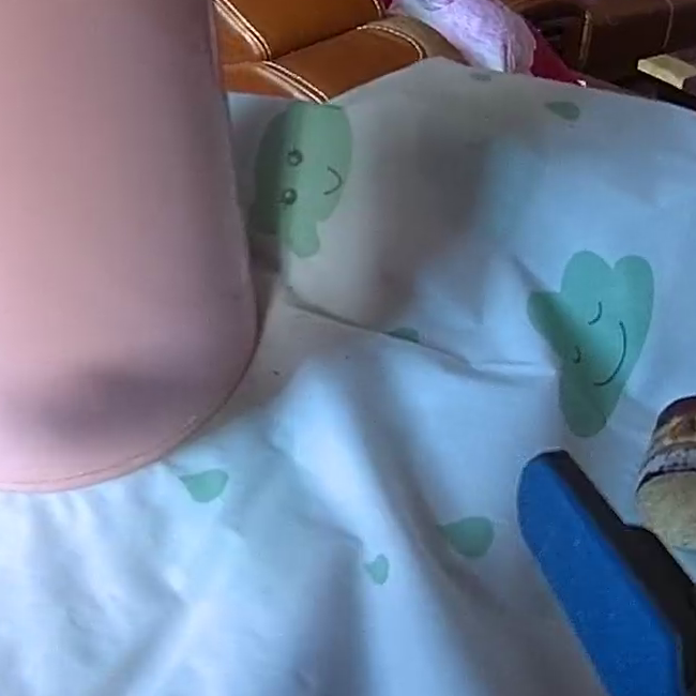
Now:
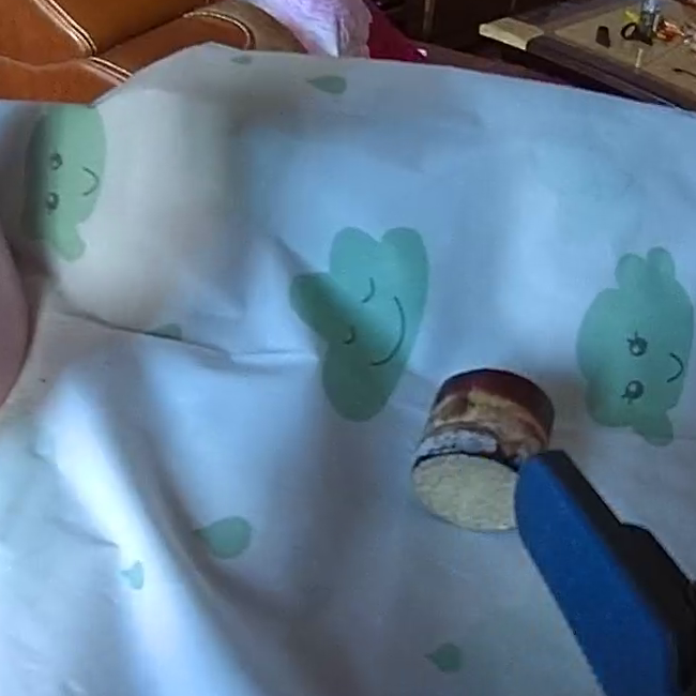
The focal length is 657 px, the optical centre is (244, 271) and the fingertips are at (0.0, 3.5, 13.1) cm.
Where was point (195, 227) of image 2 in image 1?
[433, 236]
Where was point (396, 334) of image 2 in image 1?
[618, 357]
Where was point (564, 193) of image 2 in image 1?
out of view
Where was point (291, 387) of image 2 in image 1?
[530, 397]
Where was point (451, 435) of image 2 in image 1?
[682, 453]
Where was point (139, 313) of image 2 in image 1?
[376, 313]
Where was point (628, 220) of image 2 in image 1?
out of view
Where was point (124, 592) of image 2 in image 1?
[364, 586]
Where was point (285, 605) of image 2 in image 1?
[522, 606]
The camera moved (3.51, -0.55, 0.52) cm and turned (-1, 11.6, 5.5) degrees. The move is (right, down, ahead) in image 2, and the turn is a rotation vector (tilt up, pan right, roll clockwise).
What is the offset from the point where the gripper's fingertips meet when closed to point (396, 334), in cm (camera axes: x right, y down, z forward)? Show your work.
Match in image 1: (618, 357)
Lens distortion: too large to triangulate
Depth by eye ≈ 20.3 cm
Right of the camera = (x − centre x) × depth ÷ focal length = (396 − 244) × 20.3 ÷ 657 = 4.7 cm
Down from the camera = (y − centre y) × depth ÷ focal length = (334 − 271) × 20.3 ÷ 657 = 1.9 cm
Offset = (right, down, depth) − fingertips = (4.7, 1.9, 20.3) − (0.0, 3.5, 13.1) = (4.7, -1.6, 7.2) cm
Between the fingers? no
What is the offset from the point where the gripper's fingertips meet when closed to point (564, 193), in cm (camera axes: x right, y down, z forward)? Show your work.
Match in image 1: out of view, so can't triangulate
Depth by eye ≈ 19.7 cm
Right of the camera ≈ 10.6 cm
Down from the camera ≈ -2.6 cm
Offset = (right, down, depth) − fingertips = (10.6, -2.6, 19.7) − (0.0, 3.5, 13.1) = (10.6, -6.1, 6.6) cm
Between the fingers? no
